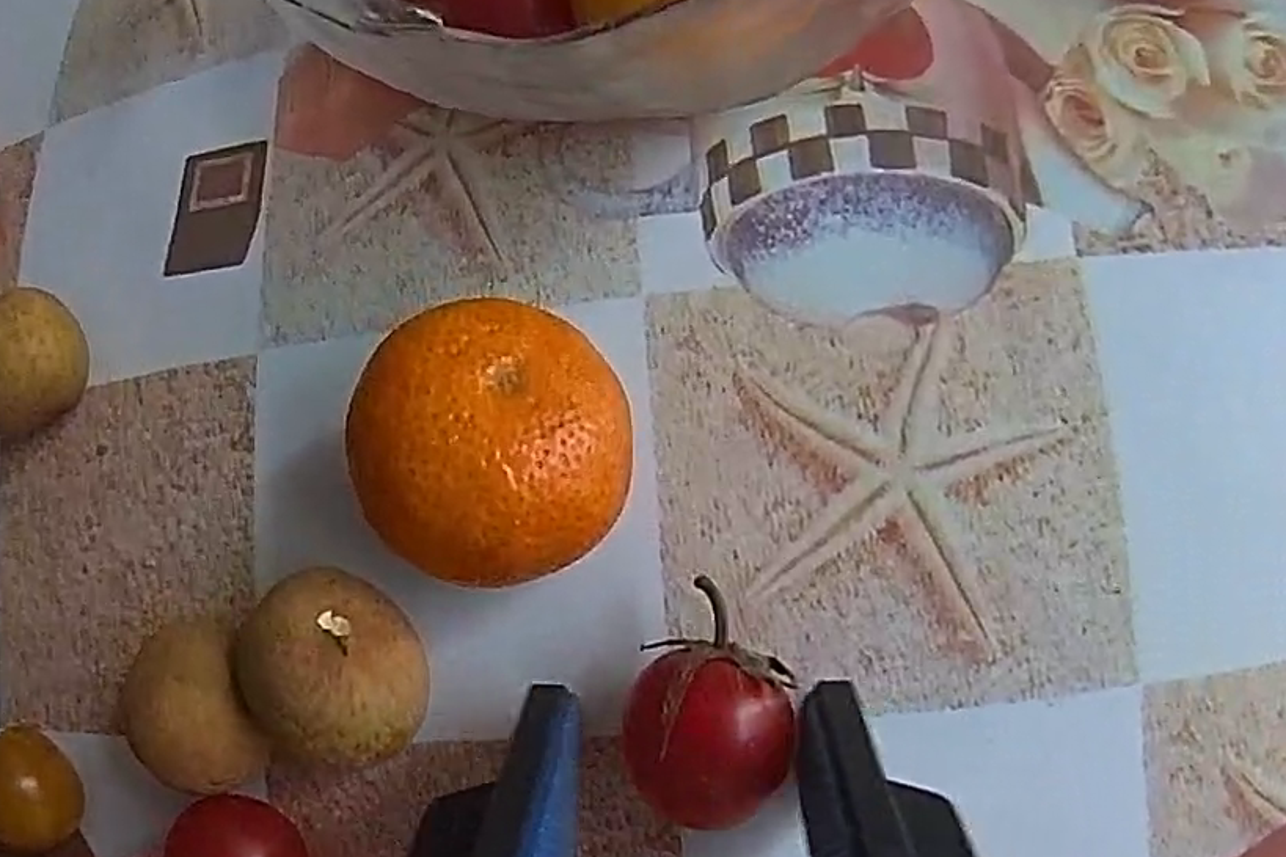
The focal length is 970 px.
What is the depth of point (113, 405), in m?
0.15
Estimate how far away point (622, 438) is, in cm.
11.9
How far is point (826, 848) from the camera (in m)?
0.10
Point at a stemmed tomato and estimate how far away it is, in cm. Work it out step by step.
Location: (710, 738)
Opposite edges: (629, 780), (769, 658)
Apparent size = sqrt((769 - 629)**2 + (780 - 658)**2) = 186 px
Real size ~ 2.3 cm
Depth = focal length * real size / apparent size = 970 * 2.3 / 186 = 12.0 cm
